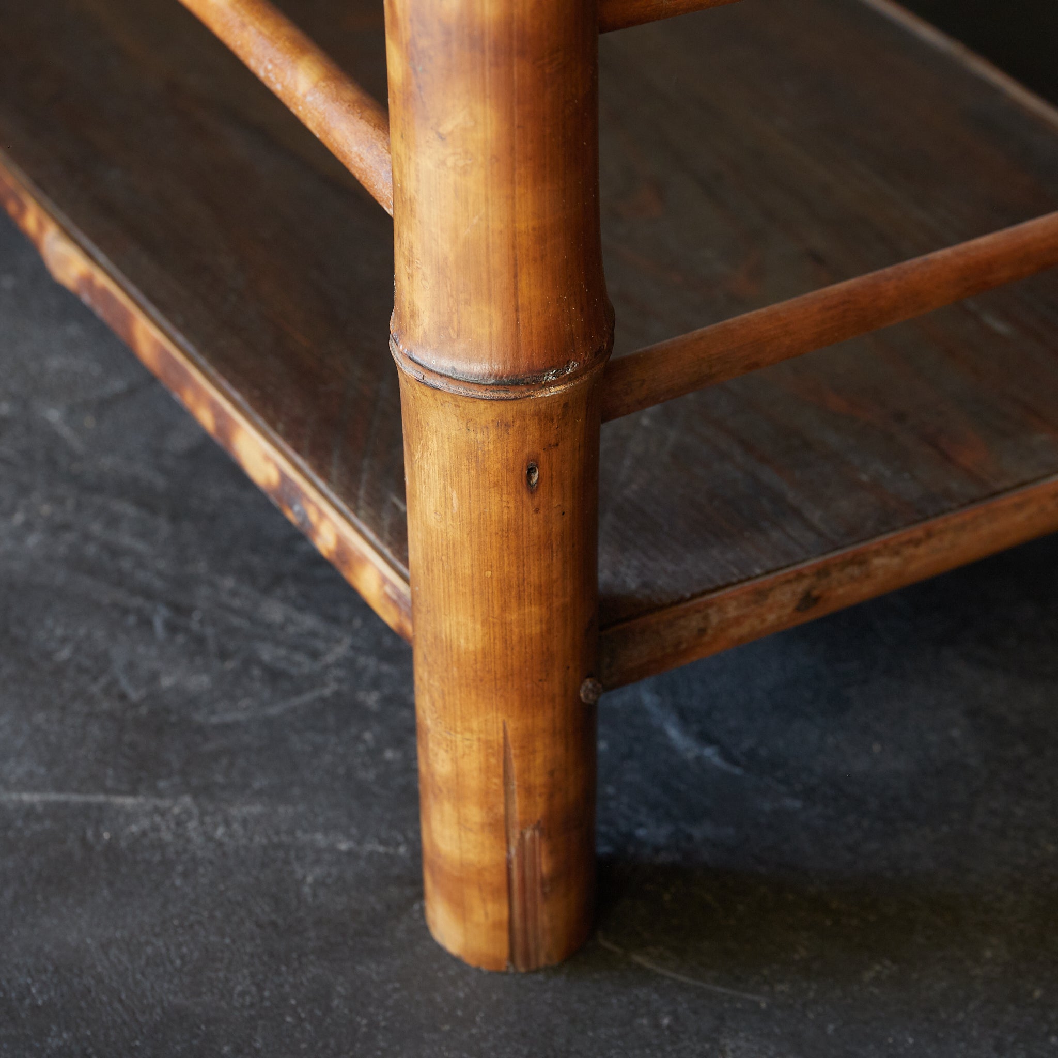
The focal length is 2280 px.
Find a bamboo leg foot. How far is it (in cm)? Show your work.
Position in the image: (502, 668)
Opposite edges: (498, 401), (511, 968)
Size in the image = √((511 − 498)² + (968 − 401)²) = 567 px
Actual size ≈ 10.5 cm
Depth = focal length × actual size / size in the image = 2280 × 10.5 / 567 = 42.2 cm
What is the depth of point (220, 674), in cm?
55.1
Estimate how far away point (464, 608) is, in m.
0.412
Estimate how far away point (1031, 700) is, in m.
0.542
